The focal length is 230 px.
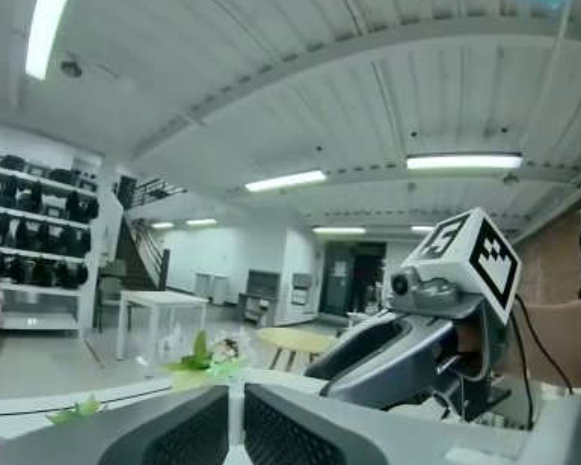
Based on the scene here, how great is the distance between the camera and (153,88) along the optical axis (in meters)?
1.97

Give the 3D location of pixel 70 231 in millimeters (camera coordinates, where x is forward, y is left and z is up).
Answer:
(1857, 2467, 111)

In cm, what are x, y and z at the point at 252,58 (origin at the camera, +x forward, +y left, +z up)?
(176.8, 24.8, 151.8)

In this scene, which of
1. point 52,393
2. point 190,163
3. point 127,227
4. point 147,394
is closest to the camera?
point 147,394

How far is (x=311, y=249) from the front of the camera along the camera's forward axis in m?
5.94

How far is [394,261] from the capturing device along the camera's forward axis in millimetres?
5511

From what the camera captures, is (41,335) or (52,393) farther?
(41,335)

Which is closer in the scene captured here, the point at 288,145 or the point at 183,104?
the point at 183,104

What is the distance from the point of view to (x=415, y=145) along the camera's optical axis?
2712 millimetres

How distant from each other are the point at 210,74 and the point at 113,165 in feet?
6.87

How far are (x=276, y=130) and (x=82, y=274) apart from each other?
2.96 metres

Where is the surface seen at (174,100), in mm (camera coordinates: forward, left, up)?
(2190, 1196, 1522)

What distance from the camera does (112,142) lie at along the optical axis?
271.6 centimetres

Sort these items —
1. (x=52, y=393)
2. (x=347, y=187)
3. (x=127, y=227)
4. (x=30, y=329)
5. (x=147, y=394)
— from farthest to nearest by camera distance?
(x=127, y=227)
(x=347, y=187)
(x=30, y=329)
(x=52, y=393)
(x=147, y=394)

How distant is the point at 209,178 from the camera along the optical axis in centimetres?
427.4

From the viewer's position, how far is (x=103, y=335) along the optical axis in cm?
213.2

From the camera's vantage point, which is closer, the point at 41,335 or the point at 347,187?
the point at 41,335

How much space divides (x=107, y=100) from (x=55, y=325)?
2.82m

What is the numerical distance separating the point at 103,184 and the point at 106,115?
98.5cm

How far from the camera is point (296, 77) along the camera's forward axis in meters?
1.80

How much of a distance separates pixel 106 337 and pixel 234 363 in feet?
9.89

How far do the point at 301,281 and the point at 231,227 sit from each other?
2157mm

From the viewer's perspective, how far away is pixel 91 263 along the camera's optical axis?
89.98 inches
